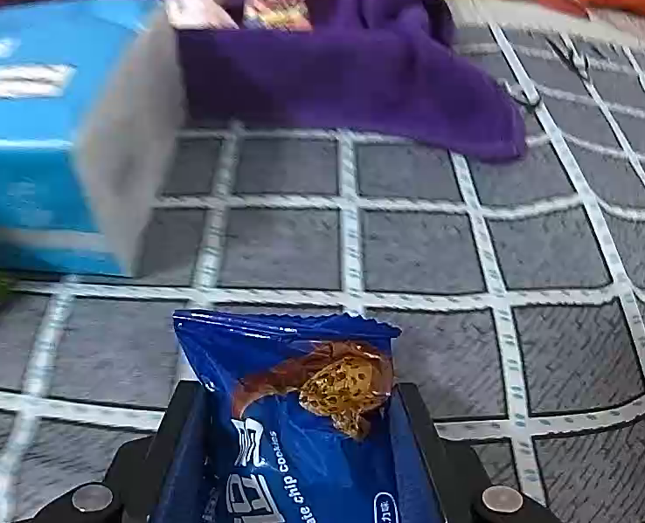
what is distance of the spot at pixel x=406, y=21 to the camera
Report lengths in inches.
About 7.8 in from the camera.
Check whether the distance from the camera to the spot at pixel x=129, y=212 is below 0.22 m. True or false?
True.
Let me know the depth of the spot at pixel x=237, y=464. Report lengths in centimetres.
About 10.4 cm from the camera.
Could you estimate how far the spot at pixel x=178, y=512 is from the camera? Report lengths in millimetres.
The camera is 81 mm from the spot at pixel x=178, y=512.
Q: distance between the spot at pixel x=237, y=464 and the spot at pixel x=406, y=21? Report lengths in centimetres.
roughly 17.3 cm
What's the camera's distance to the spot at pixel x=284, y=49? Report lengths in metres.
It's about 0.183 m away.
